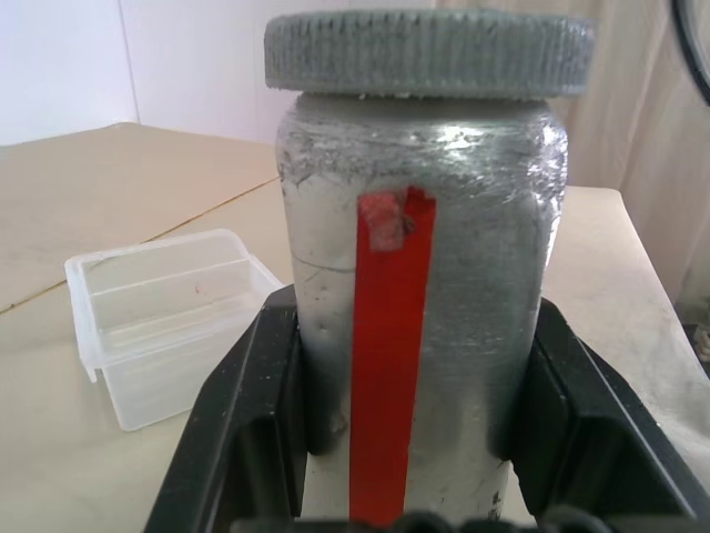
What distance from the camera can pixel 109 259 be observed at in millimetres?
242

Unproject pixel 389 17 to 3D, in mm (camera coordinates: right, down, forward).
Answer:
(4, -31, 54)

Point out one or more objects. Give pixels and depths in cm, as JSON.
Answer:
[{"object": "lid", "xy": [429, 50], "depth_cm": 5.4}]

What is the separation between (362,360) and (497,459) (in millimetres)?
34

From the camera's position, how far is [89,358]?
177mm

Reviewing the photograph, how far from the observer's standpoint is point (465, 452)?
0.233 feet

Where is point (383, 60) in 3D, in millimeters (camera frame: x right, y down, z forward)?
(3, -26, 55)

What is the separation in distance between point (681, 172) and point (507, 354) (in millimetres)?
1147

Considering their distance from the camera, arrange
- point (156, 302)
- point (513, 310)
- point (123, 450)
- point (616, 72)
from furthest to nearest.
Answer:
point (616, 72)
point (156, 302)
point (123, 450)
point (513, 310)

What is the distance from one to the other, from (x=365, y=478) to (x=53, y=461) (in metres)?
0.17

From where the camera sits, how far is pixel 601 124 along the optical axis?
95.8 cm

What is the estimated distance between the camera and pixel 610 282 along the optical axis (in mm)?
356

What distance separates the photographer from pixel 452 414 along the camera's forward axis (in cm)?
6.7

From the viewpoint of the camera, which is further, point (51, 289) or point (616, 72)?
point (616, 72)

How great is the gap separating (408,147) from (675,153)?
3.768ft

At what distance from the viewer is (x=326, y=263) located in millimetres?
62

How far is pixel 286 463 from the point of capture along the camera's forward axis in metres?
0.06

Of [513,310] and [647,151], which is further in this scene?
[647,151]
